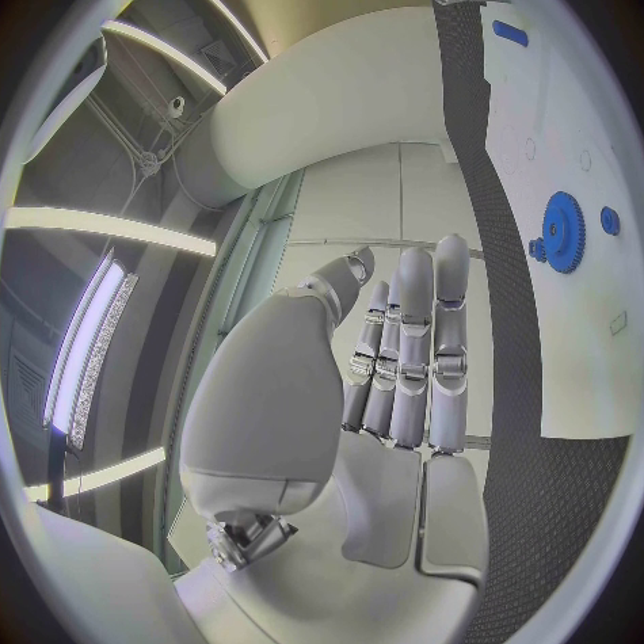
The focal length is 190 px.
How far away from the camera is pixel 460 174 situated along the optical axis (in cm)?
100.1

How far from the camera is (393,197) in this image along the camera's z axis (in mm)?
1175

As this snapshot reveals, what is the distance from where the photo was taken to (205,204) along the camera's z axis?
65.81 inches

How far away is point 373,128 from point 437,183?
1.874ft

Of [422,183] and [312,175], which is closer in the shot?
[422,183]

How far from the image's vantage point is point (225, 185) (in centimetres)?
148.3

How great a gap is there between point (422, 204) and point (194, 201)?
222.9 centimetres

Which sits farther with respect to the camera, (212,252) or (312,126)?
(212,252)

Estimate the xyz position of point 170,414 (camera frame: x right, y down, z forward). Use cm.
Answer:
(-121.9, 58.8, 111.7)

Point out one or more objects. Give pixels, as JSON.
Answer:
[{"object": "blue gear", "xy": [560, 231]}]

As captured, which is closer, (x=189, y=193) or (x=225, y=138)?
(x=225, y=138)

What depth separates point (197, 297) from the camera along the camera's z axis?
4.712 feet

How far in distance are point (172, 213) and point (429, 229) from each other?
2.28 meters

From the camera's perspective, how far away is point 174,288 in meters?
1.43

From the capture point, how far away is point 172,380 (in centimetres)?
117.4

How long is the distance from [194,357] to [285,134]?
164.2cm

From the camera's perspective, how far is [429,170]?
1125 millimetres

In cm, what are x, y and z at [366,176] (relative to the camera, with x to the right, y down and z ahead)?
(36.5, -95.6, 131.7)
